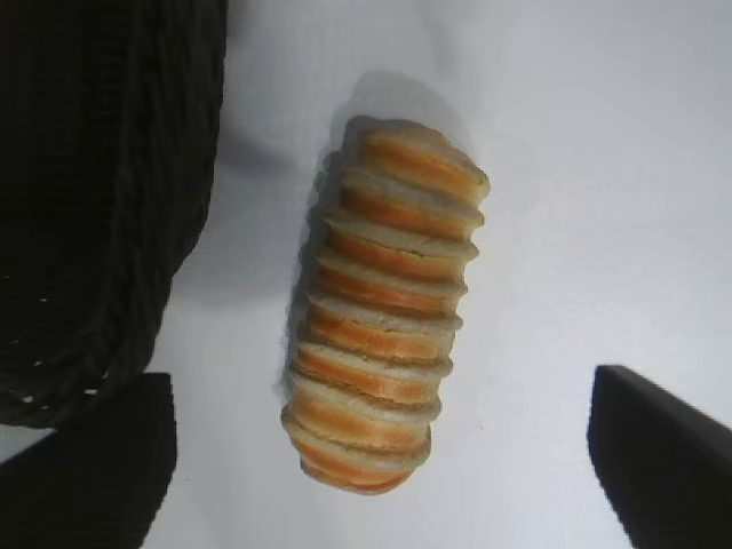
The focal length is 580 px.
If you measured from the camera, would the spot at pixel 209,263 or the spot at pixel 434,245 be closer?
spot at pixel 434,245

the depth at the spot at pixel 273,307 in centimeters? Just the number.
24.2

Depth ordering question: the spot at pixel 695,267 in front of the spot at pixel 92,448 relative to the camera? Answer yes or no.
no

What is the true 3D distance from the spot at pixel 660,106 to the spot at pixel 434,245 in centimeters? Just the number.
10.9

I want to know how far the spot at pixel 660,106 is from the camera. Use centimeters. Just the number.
23.2

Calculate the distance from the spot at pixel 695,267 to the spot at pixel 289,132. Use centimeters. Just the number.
17.0

